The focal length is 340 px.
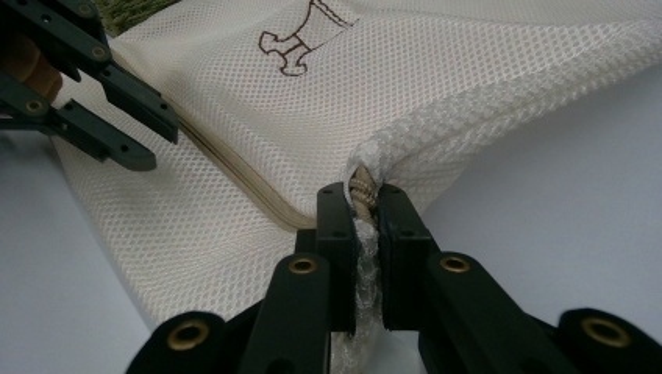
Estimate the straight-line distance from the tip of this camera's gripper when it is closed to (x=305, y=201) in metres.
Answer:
0.08

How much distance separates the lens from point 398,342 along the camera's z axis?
0.14 m

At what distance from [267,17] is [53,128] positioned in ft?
0.62

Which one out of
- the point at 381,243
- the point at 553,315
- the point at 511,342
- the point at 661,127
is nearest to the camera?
the point at 511,342

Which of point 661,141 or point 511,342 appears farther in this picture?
point 661,141

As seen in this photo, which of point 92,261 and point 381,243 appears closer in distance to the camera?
point 381,243

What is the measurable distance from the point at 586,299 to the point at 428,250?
0.417ft

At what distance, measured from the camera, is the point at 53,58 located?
177 mm

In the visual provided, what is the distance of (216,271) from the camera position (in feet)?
0.57

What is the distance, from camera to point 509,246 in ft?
0.56

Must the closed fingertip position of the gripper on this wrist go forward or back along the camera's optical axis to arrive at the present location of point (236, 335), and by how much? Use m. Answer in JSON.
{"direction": "back", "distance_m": 0.051}

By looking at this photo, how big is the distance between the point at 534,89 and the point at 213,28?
0.919 feet

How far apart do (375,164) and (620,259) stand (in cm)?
14.2

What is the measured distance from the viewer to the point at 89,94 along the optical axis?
26.5 centimetres

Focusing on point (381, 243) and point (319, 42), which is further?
point (319, 42)

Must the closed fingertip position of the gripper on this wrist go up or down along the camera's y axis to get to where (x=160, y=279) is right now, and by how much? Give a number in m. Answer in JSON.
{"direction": "down", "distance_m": 0.043}

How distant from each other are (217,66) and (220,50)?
0.02m

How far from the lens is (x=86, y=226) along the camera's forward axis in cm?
20.8

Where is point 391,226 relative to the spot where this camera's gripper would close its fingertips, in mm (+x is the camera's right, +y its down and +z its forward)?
(5, 3, -33)

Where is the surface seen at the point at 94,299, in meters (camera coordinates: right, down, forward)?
(-0.126, 0.060, 0.179)

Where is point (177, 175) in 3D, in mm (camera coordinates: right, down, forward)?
(-99, -7, 220)

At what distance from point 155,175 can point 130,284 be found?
7.2 centimetres

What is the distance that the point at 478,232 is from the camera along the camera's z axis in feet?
0.58

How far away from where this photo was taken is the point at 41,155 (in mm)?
247

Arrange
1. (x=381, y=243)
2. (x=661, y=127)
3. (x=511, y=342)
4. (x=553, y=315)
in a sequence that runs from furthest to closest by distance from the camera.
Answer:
(x=661, y=127) → (x=553, y=315) → (x=381, y=243) → (x=511, y=342)

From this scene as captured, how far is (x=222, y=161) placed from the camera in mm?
221

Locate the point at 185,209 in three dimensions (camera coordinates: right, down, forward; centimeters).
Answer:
(-8.8, 1.4, 20.6)
